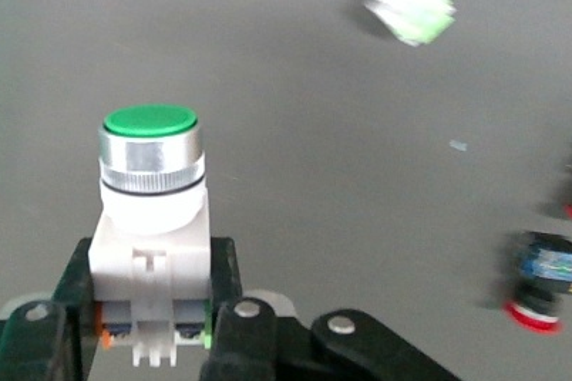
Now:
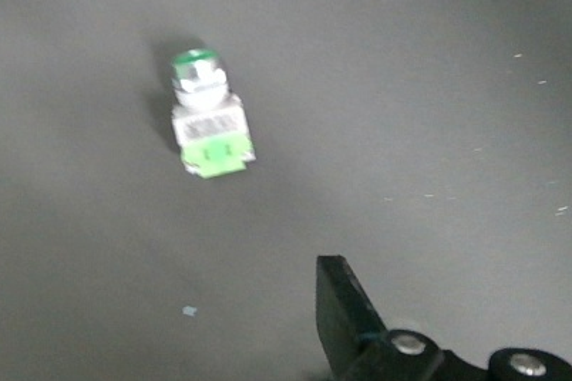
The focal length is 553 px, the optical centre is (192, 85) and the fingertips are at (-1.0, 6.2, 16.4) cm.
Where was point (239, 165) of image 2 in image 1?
[448, 20]
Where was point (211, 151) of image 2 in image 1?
[417, 20]
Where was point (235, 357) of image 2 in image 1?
[511, 159]
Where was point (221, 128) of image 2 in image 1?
[415, 0]
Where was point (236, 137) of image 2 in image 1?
out of view
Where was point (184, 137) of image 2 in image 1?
[394, 20]
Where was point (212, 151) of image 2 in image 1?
[418, 19]
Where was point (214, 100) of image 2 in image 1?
out of view
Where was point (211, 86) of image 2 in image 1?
out of view
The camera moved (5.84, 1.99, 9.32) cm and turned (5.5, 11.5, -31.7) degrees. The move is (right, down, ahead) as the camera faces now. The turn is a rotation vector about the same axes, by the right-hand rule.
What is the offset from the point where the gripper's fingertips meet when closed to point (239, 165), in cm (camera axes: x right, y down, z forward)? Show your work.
Same point in image 1: (448, 20)
Lens distortion: small
Corrected for the turn = (448, 20) rotated by (-5.5, -11.5, 31.7) degrees = (311, 179)
Parallax in x = 311 - 239 = 72 px
Pixels from centre = 311 - 192 = 119 px
Depth = (focal length × move right - pixels from centre × move ahead) / parallax = (553 × 5.84 - 119 × 9.32) / 72 = (3229.52 - 1109.08) / 72 = 2120.44 / 72 = 29.5 cm
Right of the camera = (x - centre x) × depth / focal length = (239 - 192) × 29.5 / 553 = 2.5 cm
Down from the camera = (y - centre y) × depth / focal length = (165 - 85) × 29.5 / 553 = 4.3 cm
From the fingertips = (right, down, depth) - fingertips = (2.5, 4.3, 29.5) - (-1.0, 6.2, 16.4) = (3.5, -1.9, 13.1) cm
Between the fingers? no
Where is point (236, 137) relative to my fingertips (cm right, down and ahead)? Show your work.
Same point in image 1: out of view, so can't triangulate
Depth ≈ 29.2 cm
Right of the camera = (x - centre x) × depth / focal length = (236 - 192) × 29.2 / 553 = 2.3 cm
Down from the camera = (y - centre y) × depth / focal length = (137 - 85) × 29.2 / 553 = 2.7 cm
From the fingertips = (right, down, depth) - fingertips = (2.3, 2.7, 29.2) - (-1.0, 6.2, 16.4) = (3.3, -3.5, 12.8) cm
Between the fingers? no
